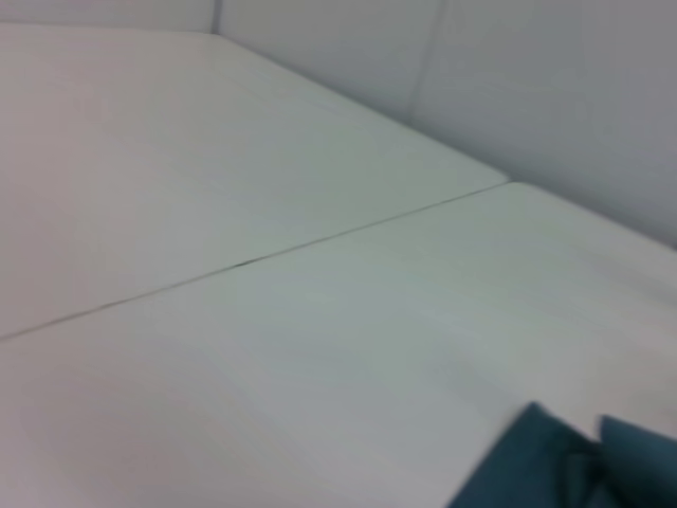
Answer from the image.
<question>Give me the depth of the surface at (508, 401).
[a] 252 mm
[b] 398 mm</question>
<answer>[b] 398 mm</answer>
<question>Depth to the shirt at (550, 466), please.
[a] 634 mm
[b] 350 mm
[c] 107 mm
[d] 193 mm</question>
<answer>[b] 350 mm</answer>
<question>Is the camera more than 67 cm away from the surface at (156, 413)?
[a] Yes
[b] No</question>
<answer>[b] No</answer>
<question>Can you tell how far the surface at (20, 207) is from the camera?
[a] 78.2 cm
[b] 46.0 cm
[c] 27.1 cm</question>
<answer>[b] 46.0 cm</answer>
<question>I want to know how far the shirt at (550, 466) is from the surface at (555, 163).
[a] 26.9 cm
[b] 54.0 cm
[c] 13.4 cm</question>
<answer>[b] 54.0 cm</answer>
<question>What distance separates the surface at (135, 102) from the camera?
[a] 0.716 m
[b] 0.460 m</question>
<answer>[a] 0.716 m</answer>
